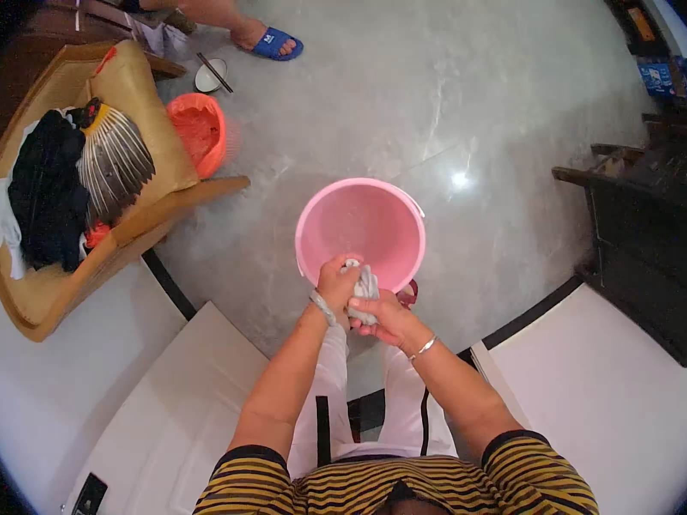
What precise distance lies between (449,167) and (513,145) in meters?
0.28

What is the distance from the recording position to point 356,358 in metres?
1.14

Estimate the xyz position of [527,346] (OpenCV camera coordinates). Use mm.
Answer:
(679, 331, 770)

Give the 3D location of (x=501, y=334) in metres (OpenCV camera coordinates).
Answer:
(0.681, 0.333, 0.965)

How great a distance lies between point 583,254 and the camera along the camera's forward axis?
79.0cm

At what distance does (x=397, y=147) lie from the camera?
0.78 m

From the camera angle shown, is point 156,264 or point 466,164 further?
point 156,264

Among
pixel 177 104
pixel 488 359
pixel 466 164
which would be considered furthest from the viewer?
pixel 488 359

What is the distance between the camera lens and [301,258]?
2.049 feet

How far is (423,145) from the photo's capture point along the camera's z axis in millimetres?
775

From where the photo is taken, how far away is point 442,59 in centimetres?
64.7

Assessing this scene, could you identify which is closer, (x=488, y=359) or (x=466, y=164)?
(x=466, y=164)

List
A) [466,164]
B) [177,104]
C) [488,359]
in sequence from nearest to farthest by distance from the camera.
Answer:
[177,104] < [466,164] < [488,359]

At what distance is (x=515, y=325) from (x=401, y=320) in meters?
0.88

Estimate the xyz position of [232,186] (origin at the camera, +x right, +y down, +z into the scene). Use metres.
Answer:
(-0.383, -0.243, 0.833)

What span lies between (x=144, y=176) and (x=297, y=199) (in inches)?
20.50

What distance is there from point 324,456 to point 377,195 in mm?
669

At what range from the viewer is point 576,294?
0.81 m

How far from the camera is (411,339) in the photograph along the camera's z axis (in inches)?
15.43

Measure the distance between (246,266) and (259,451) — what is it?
29.74 inches

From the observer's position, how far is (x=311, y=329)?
0.38 metres

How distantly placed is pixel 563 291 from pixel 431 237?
2.323 feet
